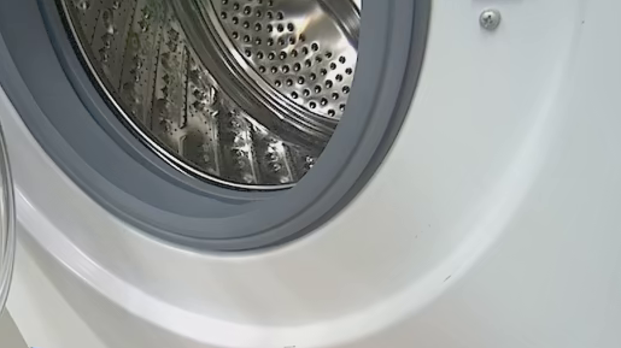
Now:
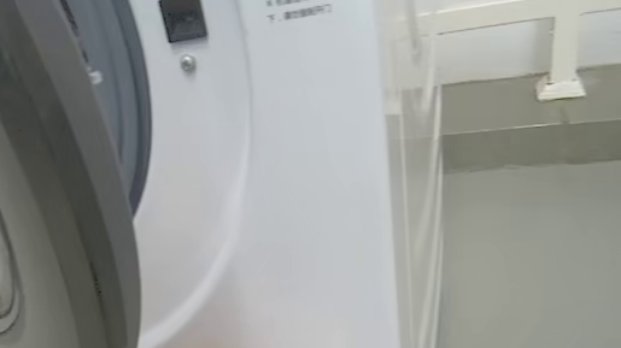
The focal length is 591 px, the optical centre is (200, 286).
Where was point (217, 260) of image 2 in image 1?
[457, 256]
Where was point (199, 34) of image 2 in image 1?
out of view
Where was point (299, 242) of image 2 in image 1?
[577, 252]
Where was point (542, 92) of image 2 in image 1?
out of view
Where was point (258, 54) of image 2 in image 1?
[601, 18]
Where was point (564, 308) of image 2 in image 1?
out of view
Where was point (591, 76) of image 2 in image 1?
out of view
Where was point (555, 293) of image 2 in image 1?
out of view
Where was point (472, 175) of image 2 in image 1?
out of view
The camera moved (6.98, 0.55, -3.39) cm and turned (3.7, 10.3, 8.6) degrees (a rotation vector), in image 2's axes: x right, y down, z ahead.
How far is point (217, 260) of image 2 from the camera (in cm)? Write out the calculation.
Match in image 1: (457, 256)
Lens distortion: small
Without the rotation = (457, 256) rotated by (-3.7, -10.3, -8.6) degrees = (334, 267)
Disparity in x = 334 − 217 = 117 px
Pixels from centre = 334 − 200 = 134 px
Depth = (focal length × move right − pixels from centre × move ahead) / disparity = (591 × 6.98 − 134 × (-3.39)) / 117 = (4125.18 − (-454.26)) / 117 = 4579.44 / 117 = 39.1 cm
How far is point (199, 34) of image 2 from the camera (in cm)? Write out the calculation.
Match in image 1: out of view, so can't triangulate
Depth ≈ 31.7 cm
